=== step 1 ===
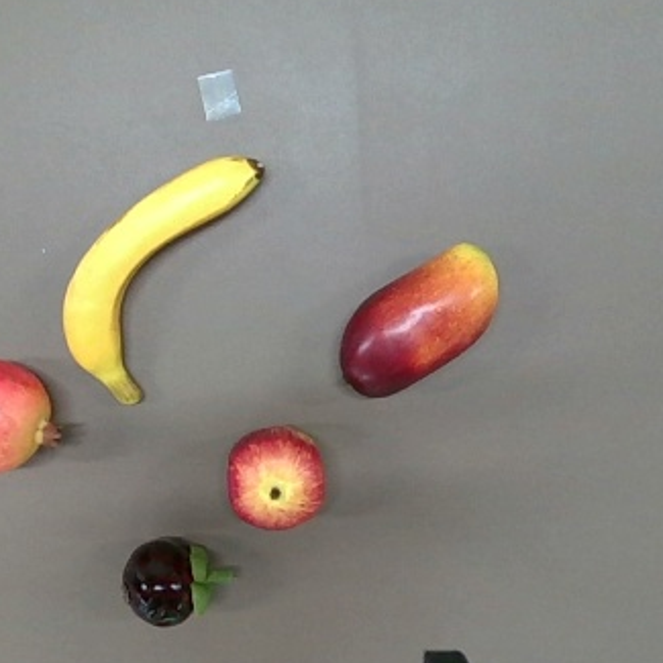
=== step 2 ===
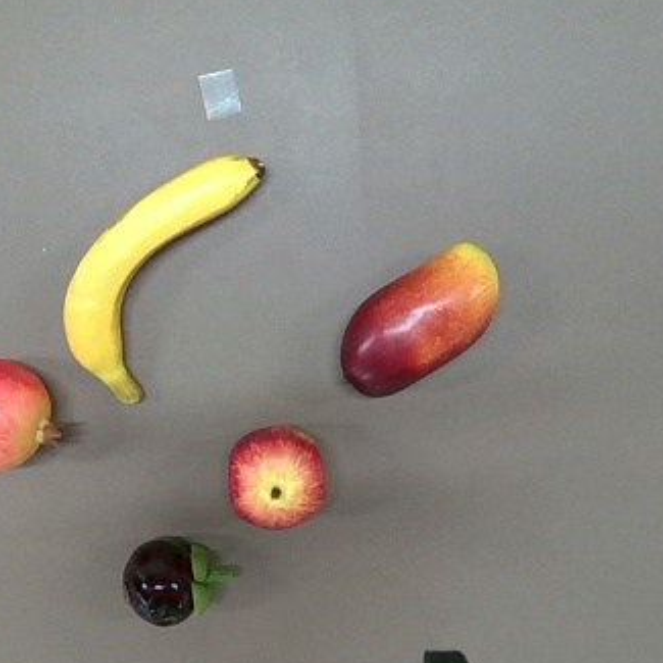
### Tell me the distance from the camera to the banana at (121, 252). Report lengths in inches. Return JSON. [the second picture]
{"answer_in": 20.5}

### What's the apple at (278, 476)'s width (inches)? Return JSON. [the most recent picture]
{"answer_in": 2.5}

